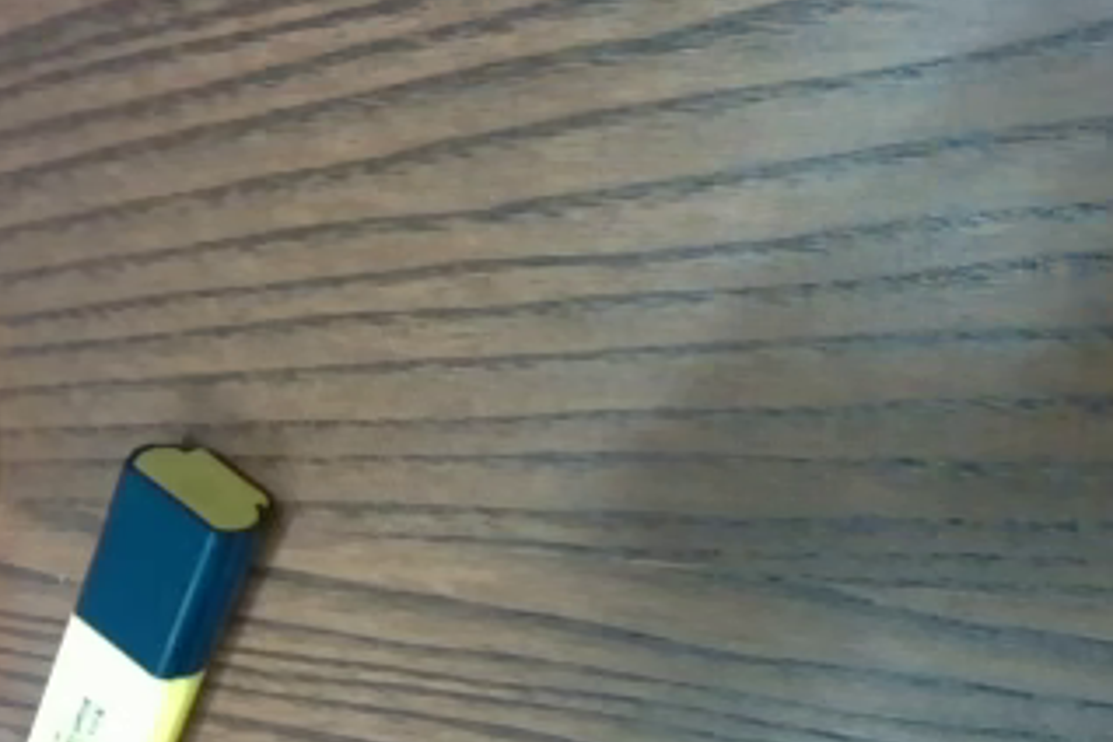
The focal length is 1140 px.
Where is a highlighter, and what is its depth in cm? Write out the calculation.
Location: (190, 509)
Edge pixels: (57, 651), (192, 699)
Size in pixels = sqrt((192 - 57)**2 + (699 - 651)**2) = 143 px
Real size ~ 2.5 cm
Depth = focal length * real size / size in pixels = 1140 * 2.5 / 143 = 19.9 cm
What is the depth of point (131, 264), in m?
0.19
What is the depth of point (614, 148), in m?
0.16
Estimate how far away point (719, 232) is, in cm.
15.6
